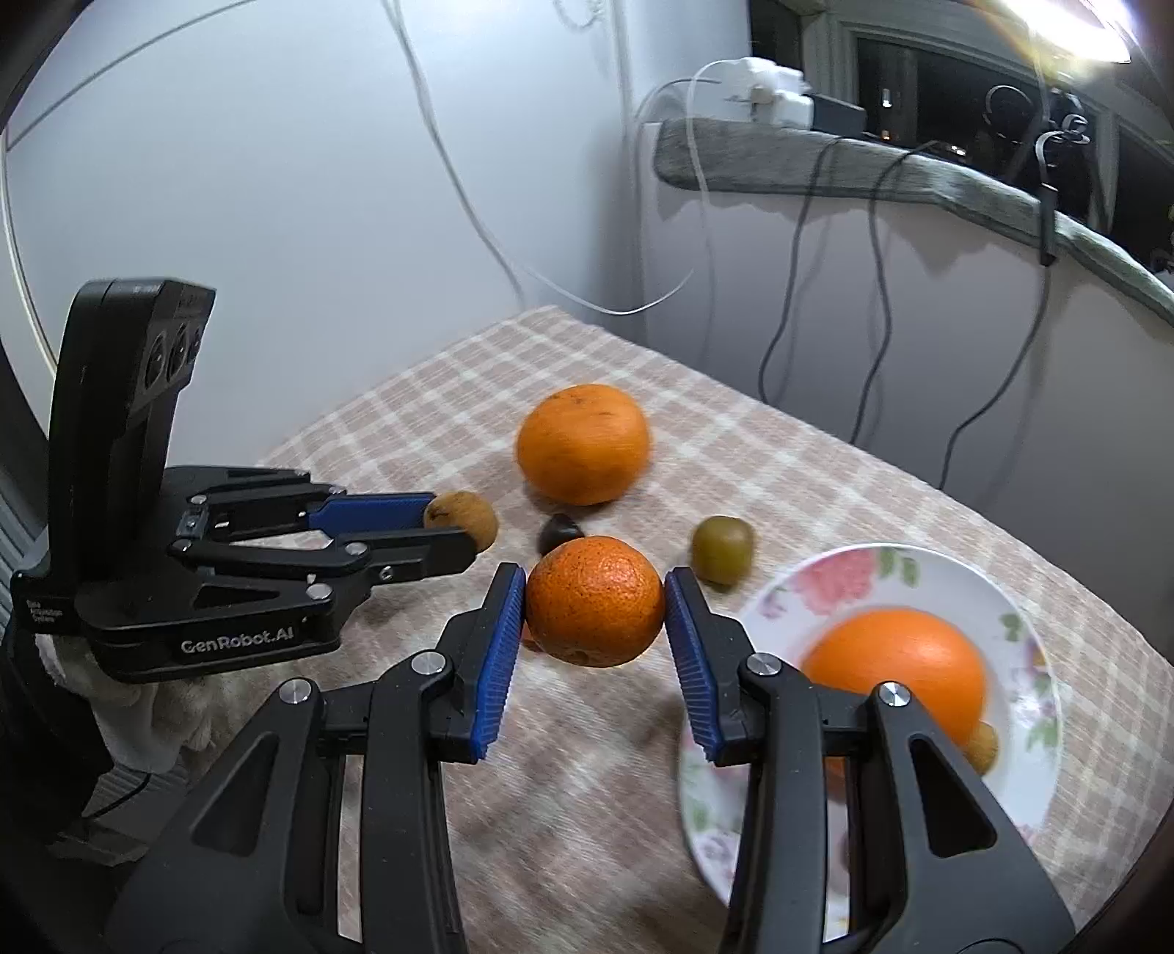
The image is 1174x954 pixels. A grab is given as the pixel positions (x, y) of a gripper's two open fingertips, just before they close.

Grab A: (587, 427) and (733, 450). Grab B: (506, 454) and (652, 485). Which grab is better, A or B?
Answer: B

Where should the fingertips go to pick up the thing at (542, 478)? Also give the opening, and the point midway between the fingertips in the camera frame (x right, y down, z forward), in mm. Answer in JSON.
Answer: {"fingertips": [[503, 465], [663, 445]], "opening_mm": 90, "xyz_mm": [-4, -5, 251]}

